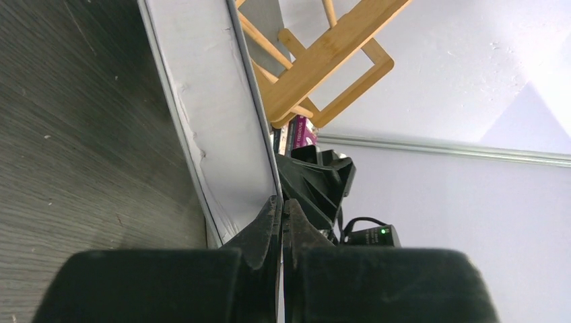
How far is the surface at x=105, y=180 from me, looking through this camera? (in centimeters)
It's about 23.6 centimeters away.

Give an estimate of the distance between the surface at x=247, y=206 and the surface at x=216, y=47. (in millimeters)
Around 78 millimeters.

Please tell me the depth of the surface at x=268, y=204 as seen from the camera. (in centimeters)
12.0 centimeters.

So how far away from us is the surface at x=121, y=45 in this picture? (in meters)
0.236 meters.

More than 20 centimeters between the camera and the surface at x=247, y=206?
no

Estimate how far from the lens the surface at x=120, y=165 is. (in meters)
It's roughly 0.249 meters from the lens.

